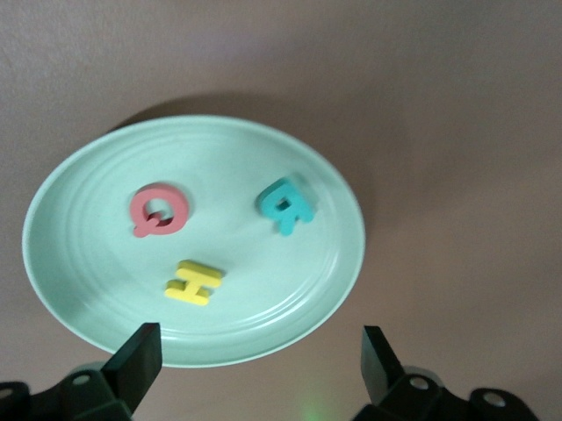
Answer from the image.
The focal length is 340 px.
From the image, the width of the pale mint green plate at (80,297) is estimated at 8 inches.
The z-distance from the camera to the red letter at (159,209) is 8 inches.
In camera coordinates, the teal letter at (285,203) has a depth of 8 inches.
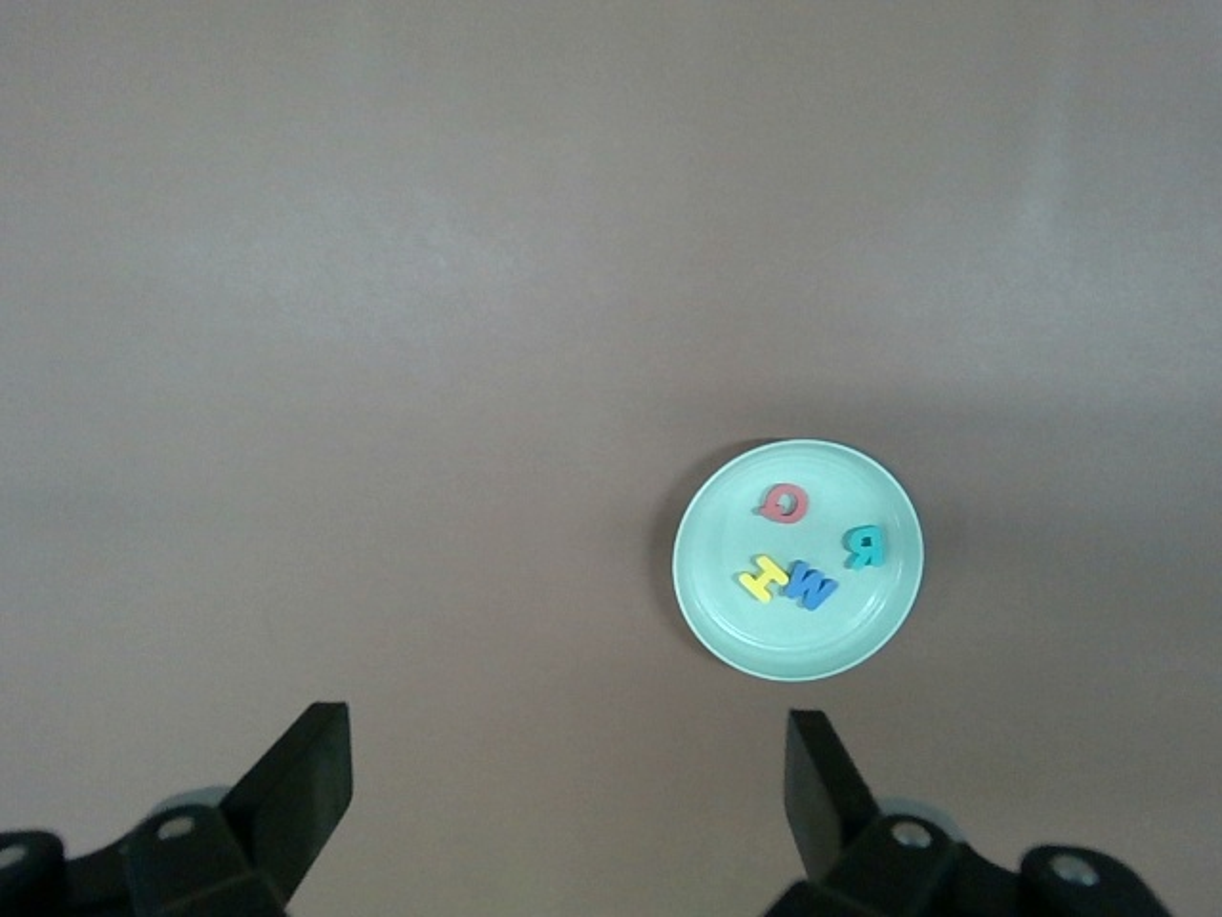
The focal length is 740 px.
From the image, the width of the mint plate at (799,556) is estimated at 8 inches.
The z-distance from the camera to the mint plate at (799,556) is 24 inches.
